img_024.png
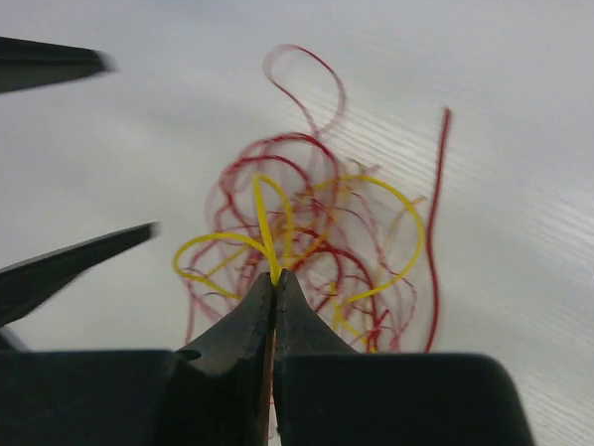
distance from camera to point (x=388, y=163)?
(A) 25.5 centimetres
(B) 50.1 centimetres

A

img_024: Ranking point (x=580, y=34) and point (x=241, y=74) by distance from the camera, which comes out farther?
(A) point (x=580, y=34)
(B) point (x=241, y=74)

B

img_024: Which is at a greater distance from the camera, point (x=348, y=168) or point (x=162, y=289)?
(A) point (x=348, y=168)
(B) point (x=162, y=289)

B

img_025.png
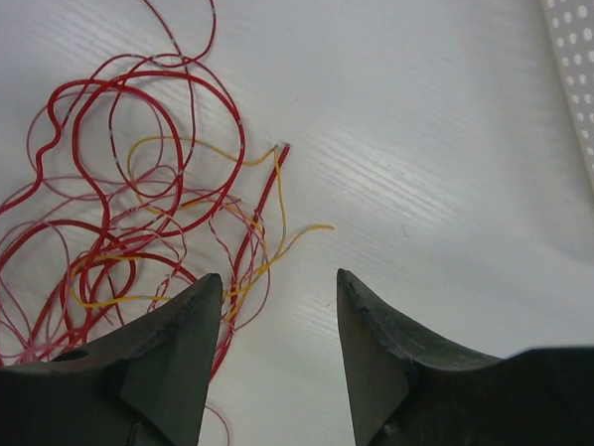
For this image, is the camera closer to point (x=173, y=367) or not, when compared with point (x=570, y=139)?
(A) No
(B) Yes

B

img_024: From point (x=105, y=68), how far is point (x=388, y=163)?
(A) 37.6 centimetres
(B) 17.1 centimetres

B

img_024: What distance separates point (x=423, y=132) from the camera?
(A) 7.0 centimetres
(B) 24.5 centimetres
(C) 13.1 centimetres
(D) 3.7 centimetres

B

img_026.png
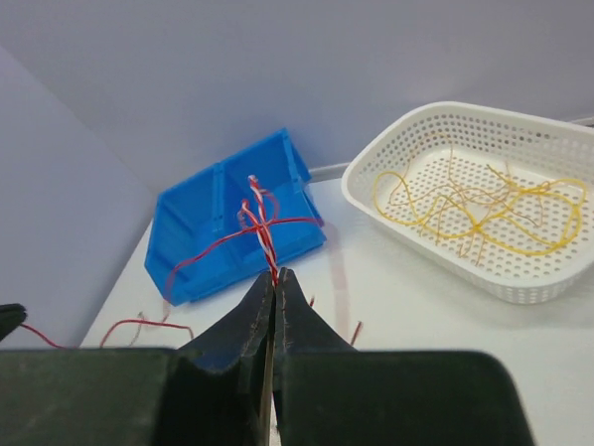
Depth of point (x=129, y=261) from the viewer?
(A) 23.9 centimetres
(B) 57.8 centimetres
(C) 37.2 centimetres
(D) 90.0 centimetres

D

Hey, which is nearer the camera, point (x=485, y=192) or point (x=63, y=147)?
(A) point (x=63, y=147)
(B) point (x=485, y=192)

B

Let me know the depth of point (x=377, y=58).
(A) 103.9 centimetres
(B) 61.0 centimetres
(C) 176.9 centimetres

B

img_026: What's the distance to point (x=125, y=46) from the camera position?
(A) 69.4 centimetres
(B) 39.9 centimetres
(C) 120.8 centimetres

A

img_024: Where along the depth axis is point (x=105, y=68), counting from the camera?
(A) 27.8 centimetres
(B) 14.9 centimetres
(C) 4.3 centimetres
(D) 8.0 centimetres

B

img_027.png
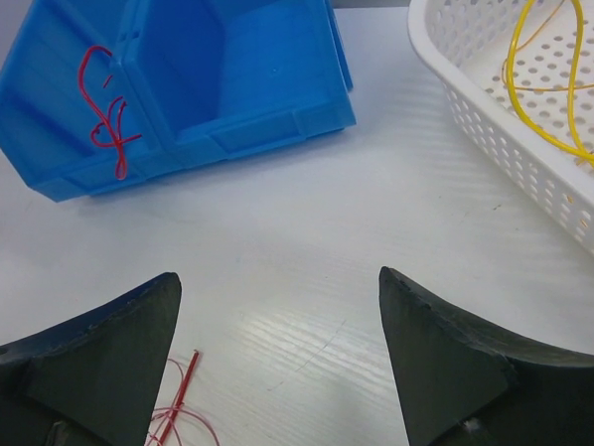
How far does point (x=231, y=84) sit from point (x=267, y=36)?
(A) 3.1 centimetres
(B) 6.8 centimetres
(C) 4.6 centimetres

B

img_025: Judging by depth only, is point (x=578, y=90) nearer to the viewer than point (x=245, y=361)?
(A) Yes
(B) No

A

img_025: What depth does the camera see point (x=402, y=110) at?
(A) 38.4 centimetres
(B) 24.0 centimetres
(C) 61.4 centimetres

B

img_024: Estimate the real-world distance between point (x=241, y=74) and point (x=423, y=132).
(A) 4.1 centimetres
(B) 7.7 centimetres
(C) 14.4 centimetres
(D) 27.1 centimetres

C

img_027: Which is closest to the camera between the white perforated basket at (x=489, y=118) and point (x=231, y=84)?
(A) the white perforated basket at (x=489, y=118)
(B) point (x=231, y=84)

A

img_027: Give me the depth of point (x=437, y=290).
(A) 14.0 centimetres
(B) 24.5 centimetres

B

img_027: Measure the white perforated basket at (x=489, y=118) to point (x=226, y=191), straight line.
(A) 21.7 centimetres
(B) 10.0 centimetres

A

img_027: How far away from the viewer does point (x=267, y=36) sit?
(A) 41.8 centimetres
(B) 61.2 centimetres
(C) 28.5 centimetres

A

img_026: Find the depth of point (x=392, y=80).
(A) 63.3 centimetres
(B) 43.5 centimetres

A

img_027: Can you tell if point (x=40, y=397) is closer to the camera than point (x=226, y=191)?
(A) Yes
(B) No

A

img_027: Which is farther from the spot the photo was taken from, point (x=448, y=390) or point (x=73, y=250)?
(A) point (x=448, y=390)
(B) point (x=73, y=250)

B

